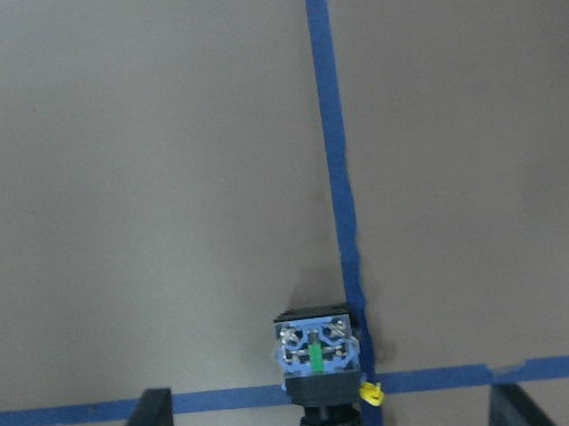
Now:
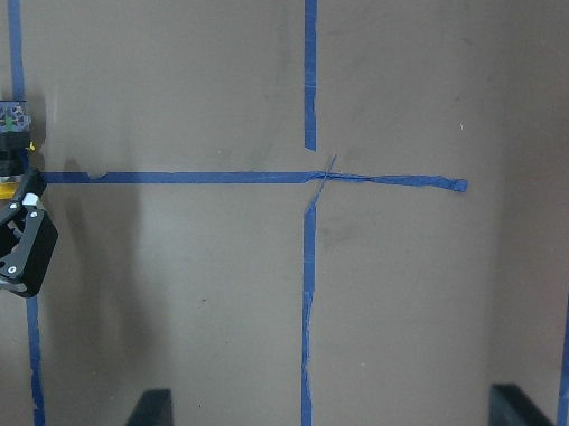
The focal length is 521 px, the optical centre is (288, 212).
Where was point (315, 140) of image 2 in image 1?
out of view
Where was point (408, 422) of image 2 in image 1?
out of view
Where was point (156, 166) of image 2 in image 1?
out of view
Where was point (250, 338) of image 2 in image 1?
out of view
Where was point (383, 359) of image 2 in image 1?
out of view
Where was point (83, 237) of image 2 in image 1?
out of view
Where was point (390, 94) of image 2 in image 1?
out of view
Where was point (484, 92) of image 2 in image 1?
out of view
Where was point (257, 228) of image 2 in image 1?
out of view
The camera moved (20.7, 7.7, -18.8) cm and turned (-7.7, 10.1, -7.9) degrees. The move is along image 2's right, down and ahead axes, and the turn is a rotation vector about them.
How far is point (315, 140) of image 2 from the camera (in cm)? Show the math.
Match in image 1: out of view, so can't triangulate
Depth ≈ 43.5 cm
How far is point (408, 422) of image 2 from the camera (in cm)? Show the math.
Match in image 1: out of view, so can't triangulate
Depth ≈ 47.4 cm
